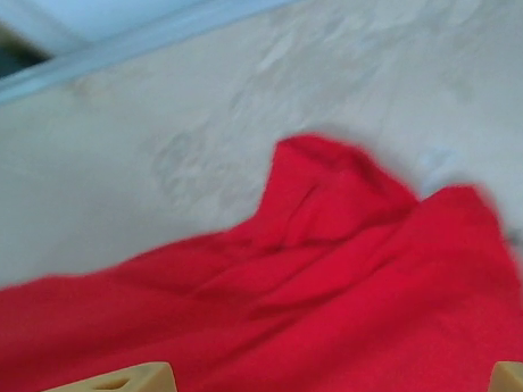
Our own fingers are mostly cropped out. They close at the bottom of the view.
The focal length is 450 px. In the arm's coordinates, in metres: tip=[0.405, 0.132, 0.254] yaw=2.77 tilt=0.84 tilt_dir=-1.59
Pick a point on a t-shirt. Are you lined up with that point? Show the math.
T-shirt: pixel (308, 316)
Where the gripper would land, going straight down: (456, 369)
Error right in the picture ≈ -0.101 m
Error up in the picture ≈ 0.037 m
Picture right, in the arm's axes = (cos(yaw), sin(yaw)) = (cos(2.77), sin(2.77)) = (-0.932, 0.363)
Picture up, in the arm's axes = (-sin(yaw), cos(yaw)) = (-0.363, -0.932)
Move = error right · picture right + error up · picture up = -0.101 · (-0.932, 0.363) + 0.037 · (-0.363, -0.932) = (0.081, -0.071) m
Target = tip + move = (0.405, 0.132) + (0.081, -0.071) = (0.486, 0.061) m
Length of the move = √(0.081² + (-0.071)²) = 0.108 m
Lined up (within 0.02 m)? 0.108 ≥ 0.02, so no
